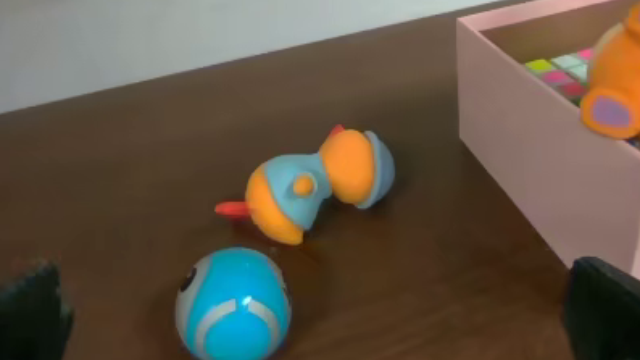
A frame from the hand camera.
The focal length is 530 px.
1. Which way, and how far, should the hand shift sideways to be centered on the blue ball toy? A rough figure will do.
left 4 centimetres
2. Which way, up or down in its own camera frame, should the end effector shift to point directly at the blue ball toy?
down
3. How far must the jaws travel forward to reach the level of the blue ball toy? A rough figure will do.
around 11 centimetres
